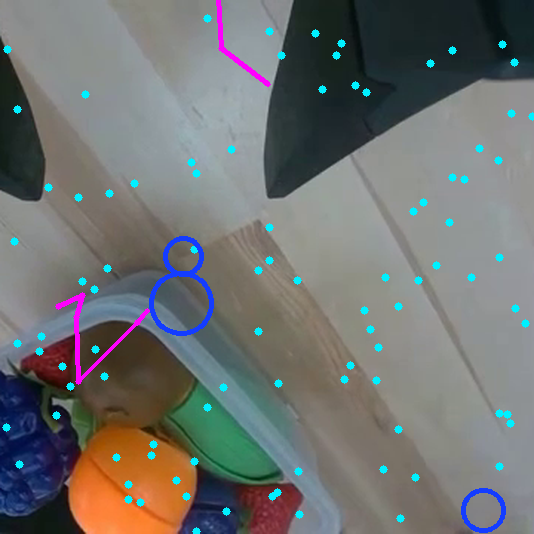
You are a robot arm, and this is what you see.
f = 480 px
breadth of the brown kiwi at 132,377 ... 5 cm
